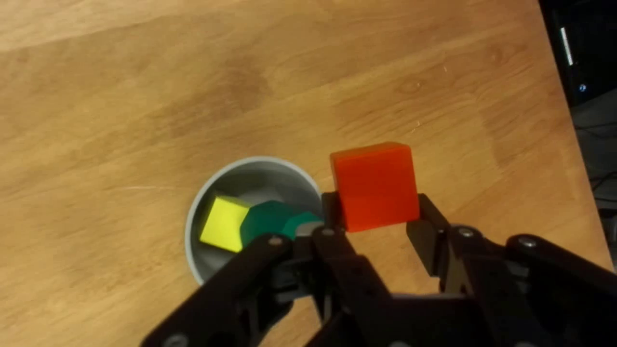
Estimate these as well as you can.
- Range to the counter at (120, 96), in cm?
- 22.5 cm
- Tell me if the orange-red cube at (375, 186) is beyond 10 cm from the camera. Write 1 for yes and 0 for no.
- 1
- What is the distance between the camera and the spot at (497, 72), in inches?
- 15.0 in
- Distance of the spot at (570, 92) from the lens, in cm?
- 90.0 cm
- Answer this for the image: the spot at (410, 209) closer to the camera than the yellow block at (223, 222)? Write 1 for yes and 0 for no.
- 1
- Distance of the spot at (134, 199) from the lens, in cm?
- 22.7 cm
